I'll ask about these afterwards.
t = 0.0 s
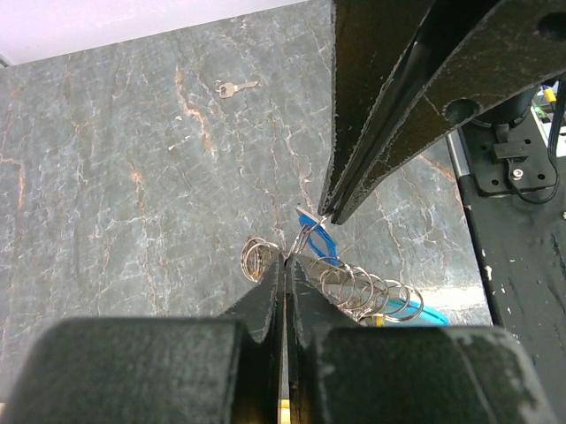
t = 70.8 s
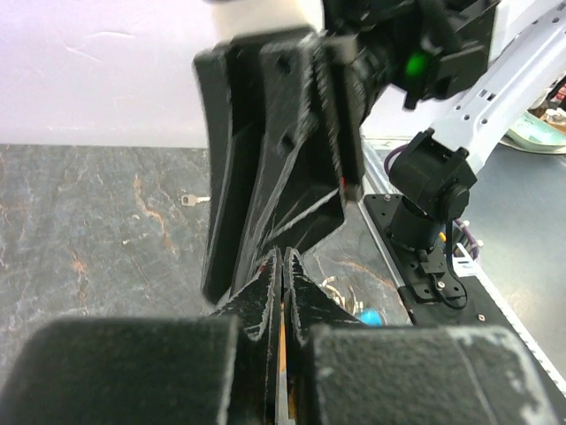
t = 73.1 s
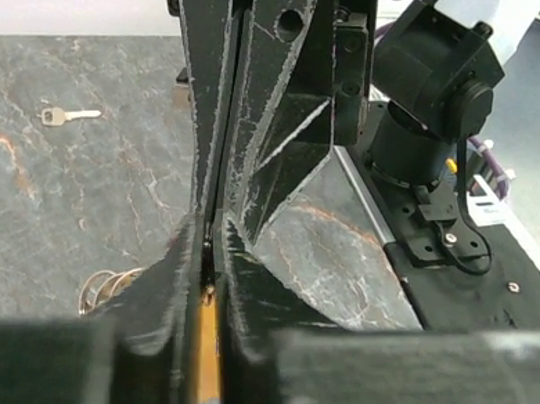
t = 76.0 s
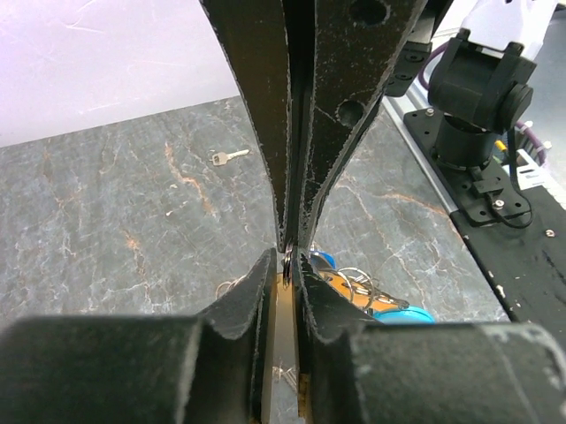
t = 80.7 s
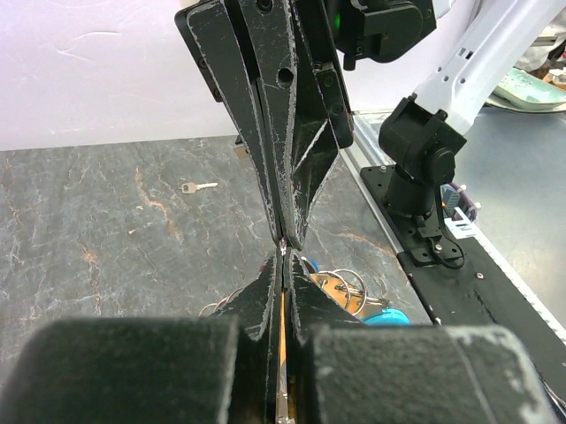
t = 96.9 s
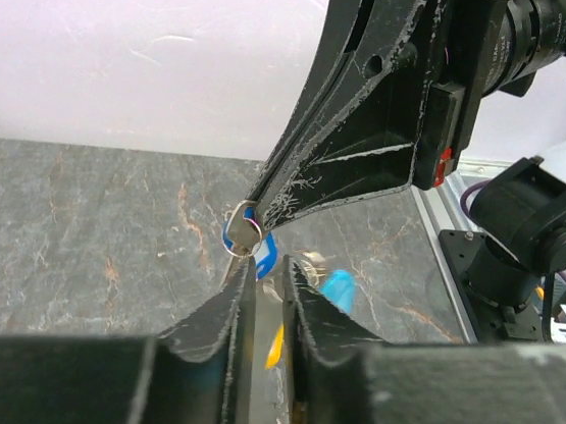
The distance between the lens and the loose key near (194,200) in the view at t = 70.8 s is 50.1 cm.
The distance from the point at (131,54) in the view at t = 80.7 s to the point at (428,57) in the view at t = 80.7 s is 55.5 cm.
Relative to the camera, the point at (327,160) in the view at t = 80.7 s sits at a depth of 20.5 cm.
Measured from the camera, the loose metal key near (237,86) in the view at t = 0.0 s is 45.0 cm away.
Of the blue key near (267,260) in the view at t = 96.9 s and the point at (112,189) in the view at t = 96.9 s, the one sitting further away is the point at (112,189) in the view at t = 96.9 s.
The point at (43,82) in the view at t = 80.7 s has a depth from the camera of 56.1 cm.
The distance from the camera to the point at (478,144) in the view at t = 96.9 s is 68.3 cm.
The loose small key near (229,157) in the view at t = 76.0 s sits 49.1 cm from the camera.
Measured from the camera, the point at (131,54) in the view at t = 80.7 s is 56.1 cm away.
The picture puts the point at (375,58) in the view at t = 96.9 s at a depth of 15.8 cm.
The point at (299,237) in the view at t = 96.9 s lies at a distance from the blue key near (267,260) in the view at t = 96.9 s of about 30.3 cm.
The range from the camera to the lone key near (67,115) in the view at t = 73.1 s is 47.7 cm.
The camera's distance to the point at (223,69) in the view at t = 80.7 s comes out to 16.7 cm.
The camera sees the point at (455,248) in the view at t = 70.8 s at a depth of 49.3 cm.
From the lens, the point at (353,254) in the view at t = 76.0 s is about 37.1 cm away.
